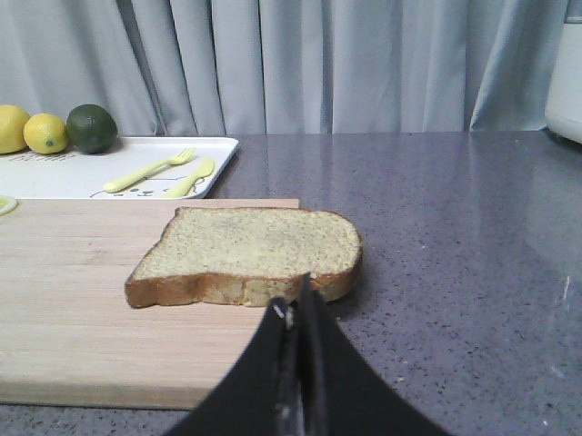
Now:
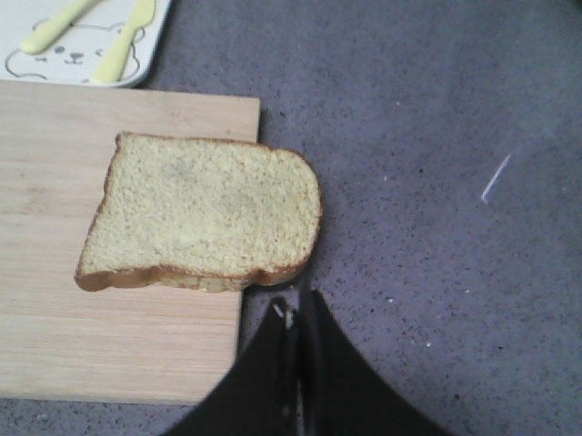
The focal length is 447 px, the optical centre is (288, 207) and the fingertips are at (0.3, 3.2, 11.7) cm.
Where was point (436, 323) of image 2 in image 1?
[504, 345]
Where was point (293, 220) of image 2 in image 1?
[333, 248]
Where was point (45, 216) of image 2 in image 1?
[104, 265]
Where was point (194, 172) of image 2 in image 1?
[241, 224]
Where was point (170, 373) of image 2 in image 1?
[207, 364]
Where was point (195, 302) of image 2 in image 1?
[238, 314]
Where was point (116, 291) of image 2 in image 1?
[162, 308]
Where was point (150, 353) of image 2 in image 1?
[190, 349]
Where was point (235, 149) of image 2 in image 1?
[277, 211]
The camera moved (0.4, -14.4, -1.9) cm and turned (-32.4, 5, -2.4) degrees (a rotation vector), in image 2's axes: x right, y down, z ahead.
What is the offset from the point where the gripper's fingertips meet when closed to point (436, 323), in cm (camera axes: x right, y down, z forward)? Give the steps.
Same point in image 1: (504, 345)
Lens distortion: small
Without the rotation = (504, 345) rotated by (32.4, -5, 2.4) degrees = (454, 93)
Disparity in y = 93 − 323 = -230 px
Pixels from centre = 93 − 207 = -114 px
Depth = (focal length × move down − pixels from centre × move ahead) / disparity = (447 × (-14.4) − (-114) × (-1.9)) / (-230) = (-6436.8 − 216.6) / (-230) = -6653.4 / (-230) = 28.9 cm
Right of the camera = (x − centre x) × depth / focal length = (436 − 288) × 28.9 / 447 = 9.6 cm
Down from the camera = (y − centre y) × depth / focal length = (323 − 207) × 28.9 / 447 = 7.5 cm
From the fingertips = (right, down, depth) − fingertips = (9.6, 7.5, 28.9) − (0.3, 3.2, 11.7) = (9.3, 4.3, 17.2) cm
If I closed now, would that point be between the fingertips? no
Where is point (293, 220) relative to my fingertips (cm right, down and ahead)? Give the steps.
Same point in image 1: (333, 248)
Lens distortion: small
Without the rotation = (333, 248) rotated by (32.4, -5, 2.4) degrees = (300, -21)
Disparity in y = -21 − 220 = -241 px
Pixels from centre = -21 − 207 = -228 px
Depth = (focal length × move down − pixels from centre × move ahead) / disparity = (447 × (-14.4) − (-228) × (-1.9)) / (-241) = (-6436.8 − 433.2) / (-241) = -6870 / (-241) = 28.5 cm
Right of the camera = (x − centre x) × depth / focal length = (293 − 288) × 28.5 / 447 = 0.3 cm
Down from the camera = (y − centre y) × depth / focal length = (220 − 207) × 28.5 / 447 = 0.8 cm
From the fingertips = (right, down, depth) − fingertips = (0.3, 0.8, 28.5) − (0.3, 3.2, 11.7) = (0.0, -2.4, 16.8) cm
If I closed now, would that point be between the fingertips? no
